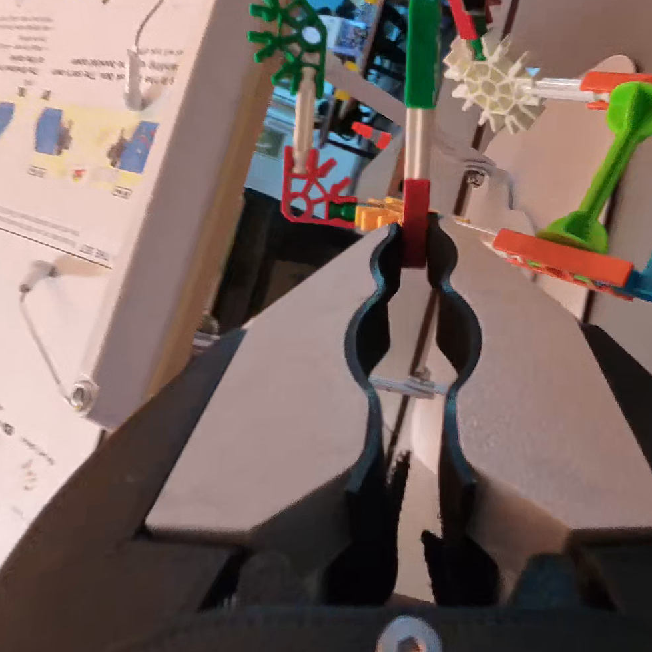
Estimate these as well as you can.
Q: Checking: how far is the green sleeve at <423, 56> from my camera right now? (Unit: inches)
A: ~4.4 inches
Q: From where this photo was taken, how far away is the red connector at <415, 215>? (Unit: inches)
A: ~5.0 inches
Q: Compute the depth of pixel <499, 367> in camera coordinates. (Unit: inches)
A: ~3.3 inches
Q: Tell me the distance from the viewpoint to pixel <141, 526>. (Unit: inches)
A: ~2.8 inches
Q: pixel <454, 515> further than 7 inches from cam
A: No
